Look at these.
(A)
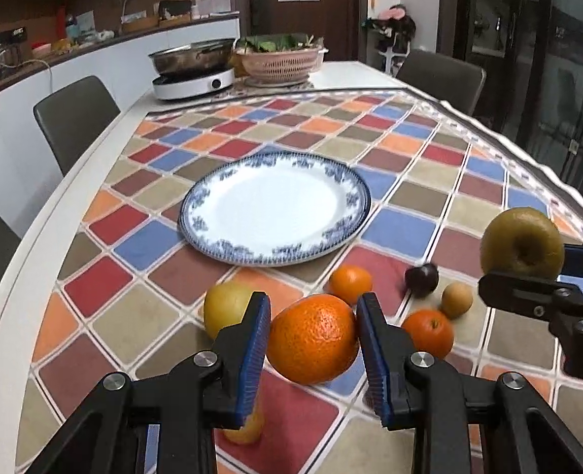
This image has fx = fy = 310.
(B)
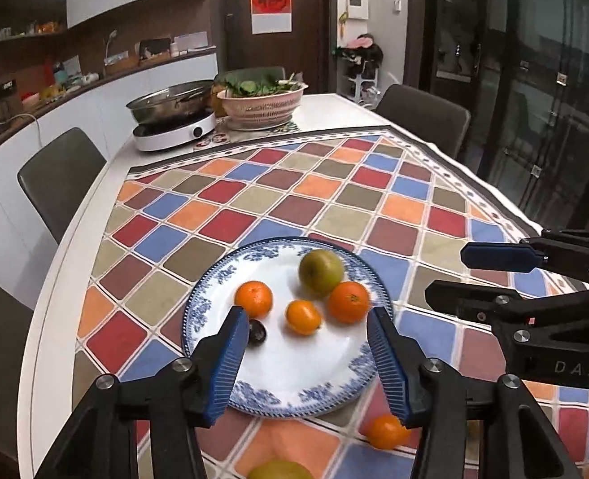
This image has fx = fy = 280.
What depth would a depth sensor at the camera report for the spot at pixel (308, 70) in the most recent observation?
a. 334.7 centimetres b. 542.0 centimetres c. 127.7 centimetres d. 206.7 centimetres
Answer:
d. 206.7 centimetres
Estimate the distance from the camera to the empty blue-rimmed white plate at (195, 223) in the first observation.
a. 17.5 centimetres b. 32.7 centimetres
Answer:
b. 32.7 centimetres
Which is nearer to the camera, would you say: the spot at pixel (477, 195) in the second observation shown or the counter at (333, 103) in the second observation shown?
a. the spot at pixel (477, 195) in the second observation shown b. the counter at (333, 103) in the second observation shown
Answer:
a. the spot at pixel (477, 195) in the second observation shown
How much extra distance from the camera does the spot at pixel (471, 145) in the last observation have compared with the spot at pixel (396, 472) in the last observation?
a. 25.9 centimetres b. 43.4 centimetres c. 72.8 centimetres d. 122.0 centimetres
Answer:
d. 122.0 centimetres
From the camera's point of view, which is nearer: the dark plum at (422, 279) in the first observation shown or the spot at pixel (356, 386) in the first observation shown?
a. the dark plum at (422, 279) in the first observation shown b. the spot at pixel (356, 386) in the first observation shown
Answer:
b. the spot at pixel (356, 386) in the first observation shown
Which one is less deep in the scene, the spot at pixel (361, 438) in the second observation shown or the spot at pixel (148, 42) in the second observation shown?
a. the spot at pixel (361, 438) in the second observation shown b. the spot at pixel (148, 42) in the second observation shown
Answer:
a. the spot at pixel (361, 438) in the second observation shown
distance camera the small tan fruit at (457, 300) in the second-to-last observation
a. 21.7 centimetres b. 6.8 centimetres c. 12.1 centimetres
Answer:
a. 21.7 centimetres
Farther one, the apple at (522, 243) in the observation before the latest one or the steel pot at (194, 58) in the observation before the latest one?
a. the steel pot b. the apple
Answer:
a. the steel pot
